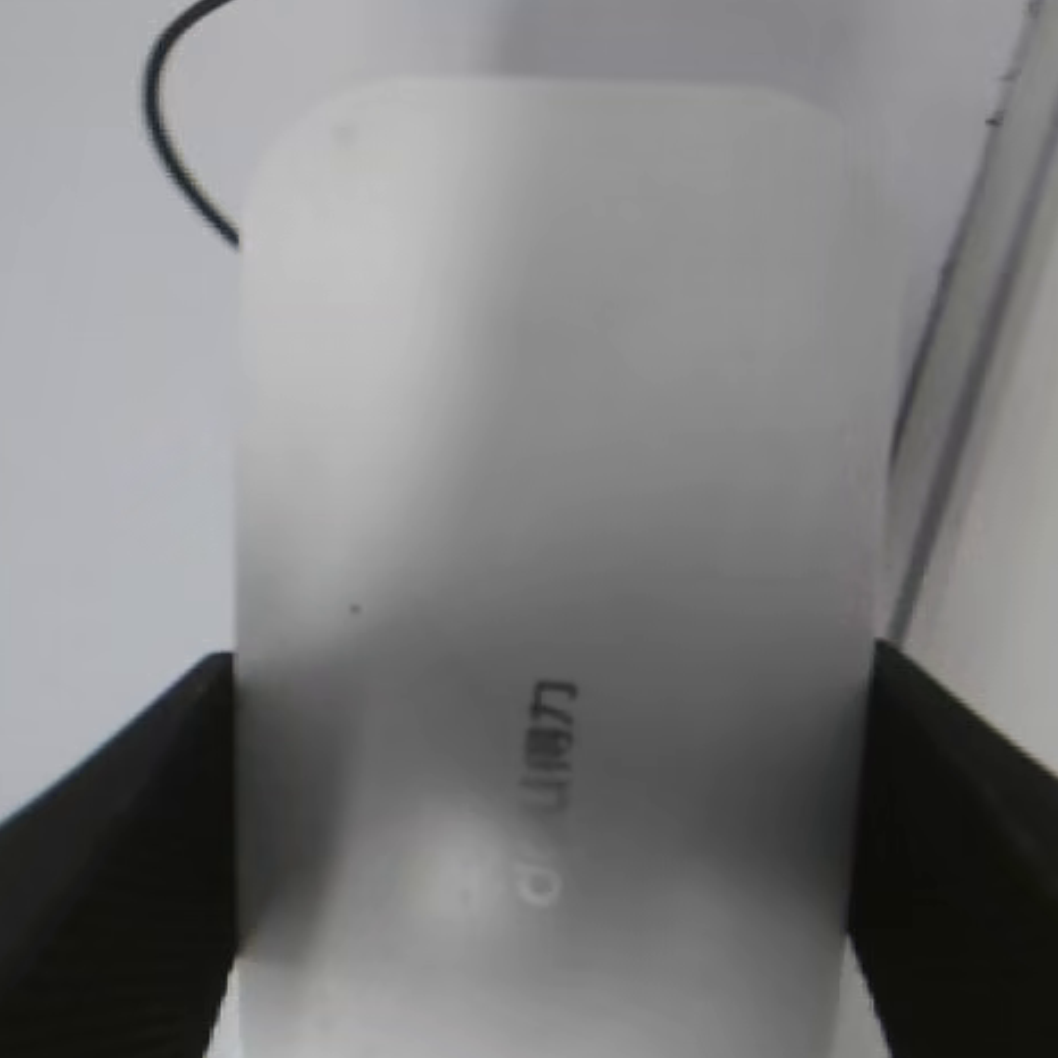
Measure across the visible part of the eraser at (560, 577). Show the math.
Physical size ≈ 6.0 cm
Edge pixels: (239, 572), (869, 582)
Size in pixels = sqrt((869 - 239)^2 + (582 - 572)^2) = 630 px
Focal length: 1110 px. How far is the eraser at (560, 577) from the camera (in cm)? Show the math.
Distance from the camera = focal length * physical size / size in pixels = 1110 * 6.0 / 630 = 10.6 cm
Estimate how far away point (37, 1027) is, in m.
0.07
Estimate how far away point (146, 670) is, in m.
0.24
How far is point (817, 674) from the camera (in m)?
0.11
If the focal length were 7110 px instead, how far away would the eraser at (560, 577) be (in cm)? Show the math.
Distance from the camera = focal length * physical size / size in pixels = 7110 * 6.0 / 630 = 67.7 cm
